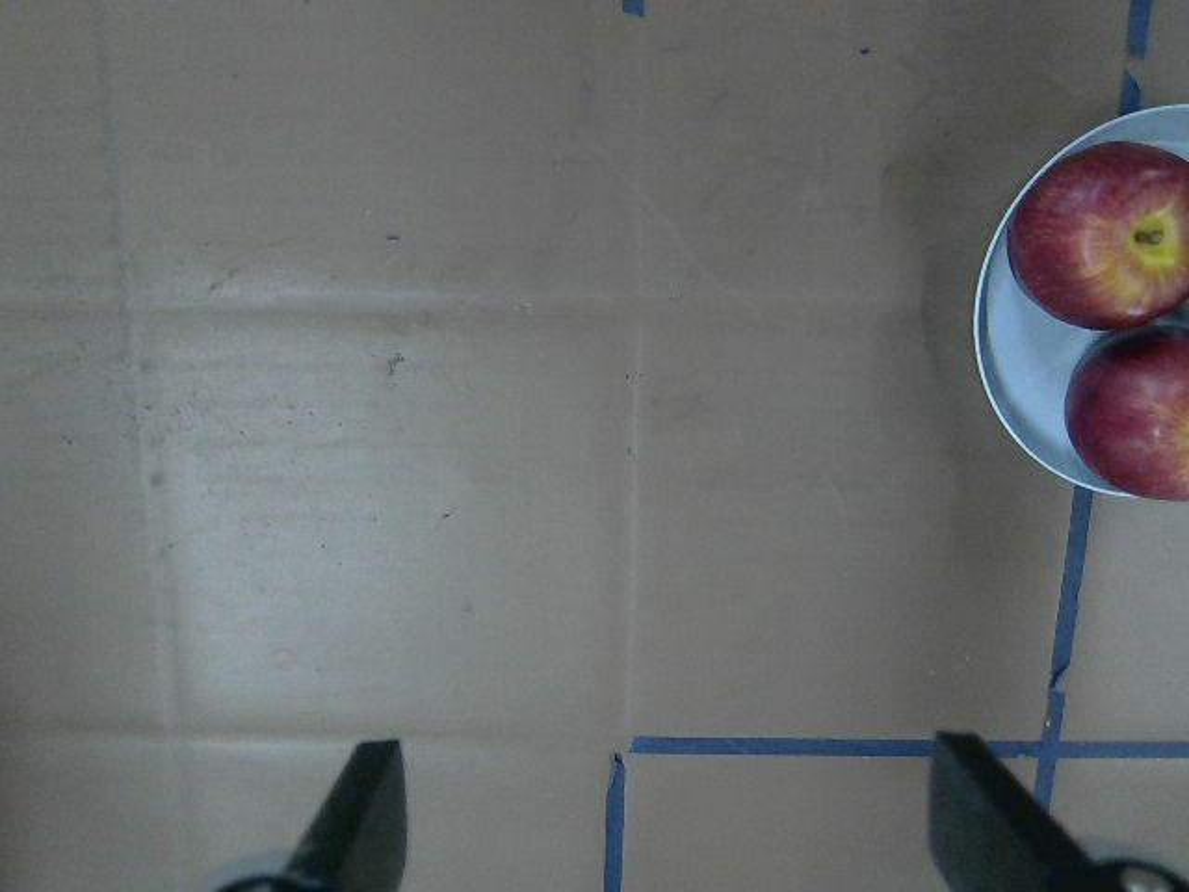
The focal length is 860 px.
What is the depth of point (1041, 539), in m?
0.446
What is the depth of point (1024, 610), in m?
0.454
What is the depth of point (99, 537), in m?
0.445
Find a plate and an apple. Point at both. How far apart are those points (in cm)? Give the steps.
Plate: at (1030, 352), depth: about 41.9 cm
Apple: at (1100, 223), depth: about 34.8 cm
Offset in the image plane: about 4.5 cm
Depth offset = 41.9 - 34.8 = 7.1 cm
Distance = sqrt(offset in the image plane^2 + depth offset^2) = sqrt(4.5^2 + 7.1^2) = 8.4 cm
